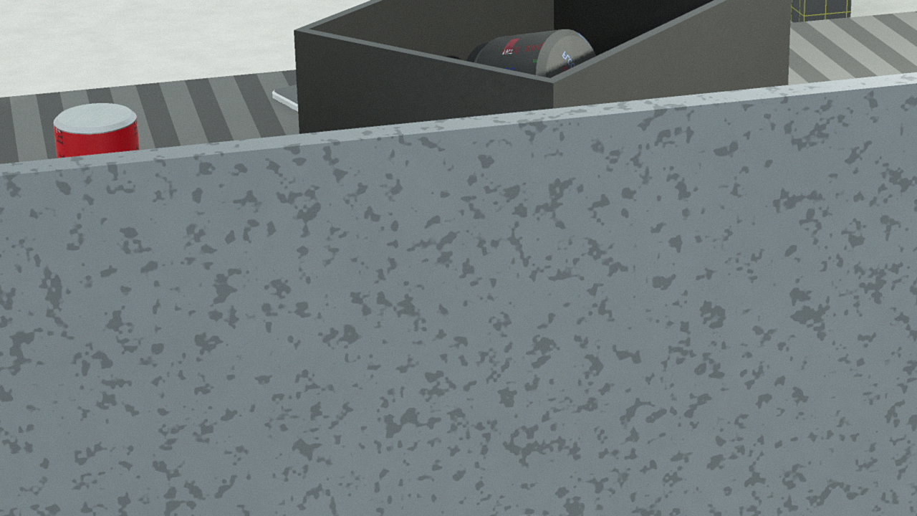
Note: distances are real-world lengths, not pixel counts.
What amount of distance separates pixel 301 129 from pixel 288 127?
16.09 inches

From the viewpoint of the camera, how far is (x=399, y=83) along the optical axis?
5.857 ft

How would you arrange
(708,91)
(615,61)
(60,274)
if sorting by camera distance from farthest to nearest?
(708,91), (615,61), (60,274)

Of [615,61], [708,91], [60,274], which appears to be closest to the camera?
[60,274]

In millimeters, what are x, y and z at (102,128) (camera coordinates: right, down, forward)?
(-315, -114, 1956)

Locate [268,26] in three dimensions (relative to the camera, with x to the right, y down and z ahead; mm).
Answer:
(-402, -488, 4675)

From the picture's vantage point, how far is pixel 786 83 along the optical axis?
6.598 ft

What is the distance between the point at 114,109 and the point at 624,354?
75.1cm

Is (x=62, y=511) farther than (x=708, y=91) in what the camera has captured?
No

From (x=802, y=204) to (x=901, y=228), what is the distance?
72mm

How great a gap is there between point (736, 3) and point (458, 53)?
26.9cm

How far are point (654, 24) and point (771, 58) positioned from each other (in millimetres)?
140

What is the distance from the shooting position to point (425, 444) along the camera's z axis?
1.40 metres

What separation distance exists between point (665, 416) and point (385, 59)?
0.48 m

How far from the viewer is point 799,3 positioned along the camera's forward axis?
4555mm

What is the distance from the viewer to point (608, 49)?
6.922ft

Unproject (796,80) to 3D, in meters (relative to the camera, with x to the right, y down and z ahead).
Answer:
(0.362, -0.190, 2.372)

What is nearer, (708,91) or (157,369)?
(157,369)

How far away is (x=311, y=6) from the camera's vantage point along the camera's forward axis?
4.81 m

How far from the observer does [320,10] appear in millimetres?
4778

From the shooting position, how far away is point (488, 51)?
1.95 m

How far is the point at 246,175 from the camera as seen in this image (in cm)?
130.1

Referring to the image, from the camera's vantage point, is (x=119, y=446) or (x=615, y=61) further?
(x=615, y=61)
